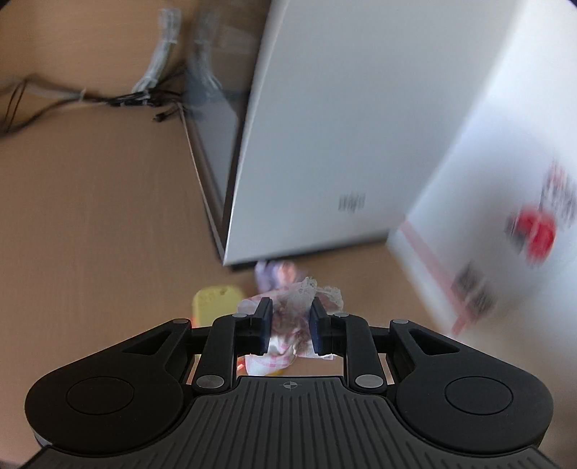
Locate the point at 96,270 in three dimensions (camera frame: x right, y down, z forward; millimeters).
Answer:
(-177, 30, 204)

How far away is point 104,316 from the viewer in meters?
0.18

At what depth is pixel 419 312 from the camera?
0.875ft

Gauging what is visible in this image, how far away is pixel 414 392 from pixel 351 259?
24.3cm

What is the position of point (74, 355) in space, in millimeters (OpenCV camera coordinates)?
(-169, 93, 150)

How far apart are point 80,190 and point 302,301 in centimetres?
30.0

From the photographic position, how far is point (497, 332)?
193mm

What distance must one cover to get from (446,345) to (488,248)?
0.610ft

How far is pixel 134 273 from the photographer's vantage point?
216 mm

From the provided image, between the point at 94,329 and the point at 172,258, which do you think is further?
the point at 172,258

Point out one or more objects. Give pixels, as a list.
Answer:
- white box (325, 126)

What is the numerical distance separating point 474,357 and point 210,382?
0.07 m

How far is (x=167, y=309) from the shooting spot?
205mm

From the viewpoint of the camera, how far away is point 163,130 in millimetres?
376

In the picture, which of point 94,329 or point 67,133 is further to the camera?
point 67,133

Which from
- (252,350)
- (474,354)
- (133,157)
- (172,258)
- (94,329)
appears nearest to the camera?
(474,354)

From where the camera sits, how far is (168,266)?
0.759 feet

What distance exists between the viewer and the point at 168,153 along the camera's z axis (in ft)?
1.11
